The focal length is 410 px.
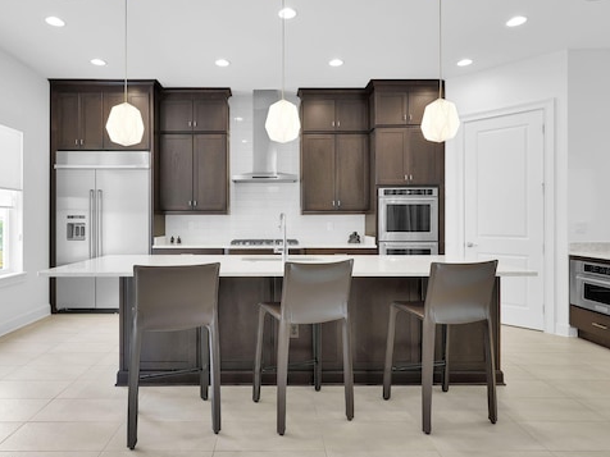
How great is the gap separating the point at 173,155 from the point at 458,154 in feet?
11.5

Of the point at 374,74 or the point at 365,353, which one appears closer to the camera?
the point at 365,353

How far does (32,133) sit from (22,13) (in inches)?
63.1

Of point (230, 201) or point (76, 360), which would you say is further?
point (230, 201)

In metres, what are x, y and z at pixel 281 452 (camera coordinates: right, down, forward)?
(-0.12, 1.12, 2.07)

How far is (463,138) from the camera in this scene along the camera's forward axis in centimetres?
486

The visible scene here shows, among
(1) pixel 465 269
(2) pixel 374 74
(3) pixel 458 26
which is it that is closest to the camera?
(1) pixel 465 269

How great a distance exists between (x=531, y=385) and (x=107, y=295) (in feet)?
14.5

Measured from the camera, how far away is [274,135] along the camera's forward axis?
298cm

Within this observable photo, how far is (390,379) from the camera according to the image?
2.63 metres

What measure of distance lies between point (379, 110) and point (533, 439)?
3.78 metres

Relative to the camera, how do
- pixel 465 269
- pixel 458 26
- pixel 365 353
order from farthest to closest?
pixel 458 26 → pixel 365 353 → pixel 465 269

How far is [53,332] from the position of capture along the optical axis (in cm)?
408

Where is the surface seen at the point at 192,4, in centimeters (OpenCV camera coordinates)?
(-89, -177, 311)

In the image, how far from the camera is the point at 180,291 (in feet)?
6.91

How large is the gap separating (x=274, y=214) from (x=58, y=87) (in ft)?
10.2

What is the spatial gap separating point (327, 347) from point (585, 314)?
9.11ft

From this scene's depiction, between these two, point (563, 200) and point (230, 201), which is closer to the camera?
point (563, 200)

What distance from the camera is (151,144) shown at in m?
4.82

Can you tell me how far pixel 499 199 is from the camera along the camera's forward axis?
4.62 metres

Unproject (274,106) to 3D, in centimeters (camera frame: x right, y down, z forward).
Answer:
(-23, -90, 295)

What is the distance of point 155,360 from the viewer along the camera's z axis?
2.83m

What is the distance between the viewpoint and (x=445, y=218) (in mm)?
5030
